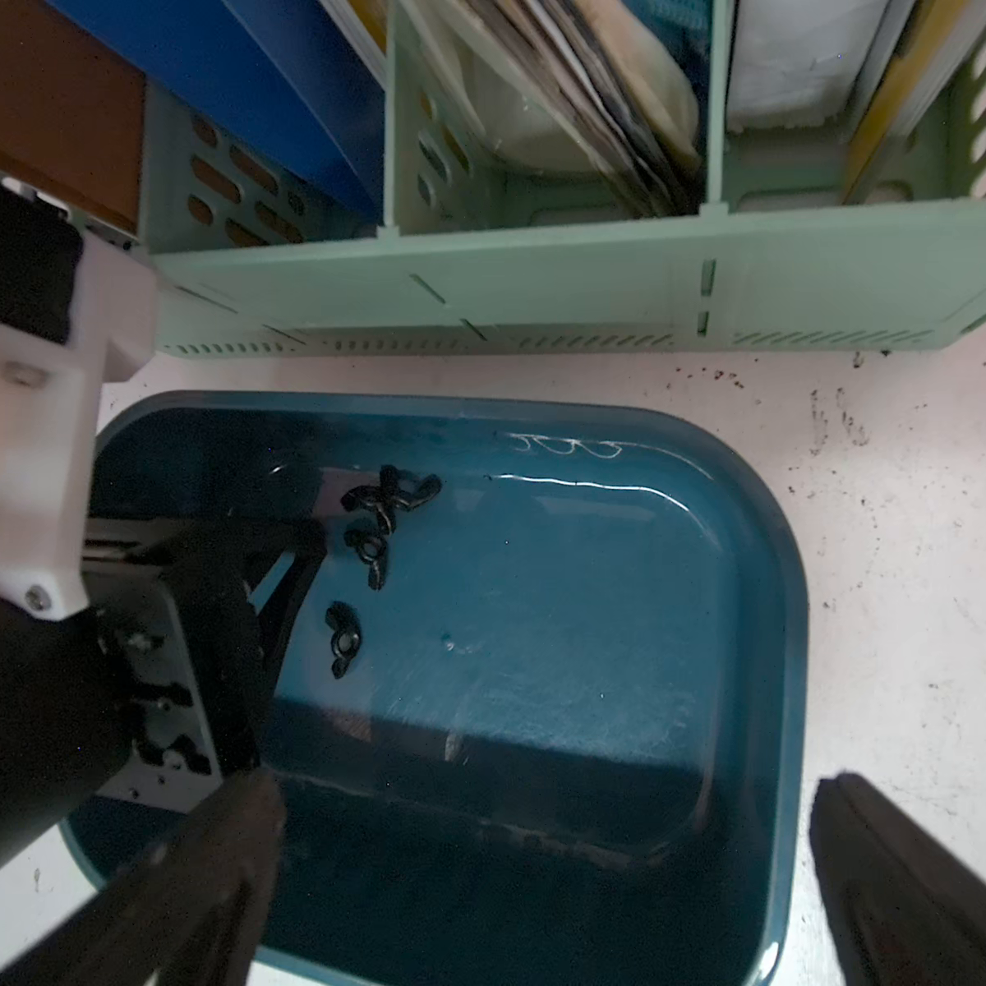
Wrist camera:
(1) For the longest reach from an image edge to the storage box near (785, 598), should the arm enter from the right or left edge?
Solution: Left.
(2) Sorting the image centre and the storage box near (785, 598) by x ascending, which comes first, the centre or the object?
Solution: The centre.
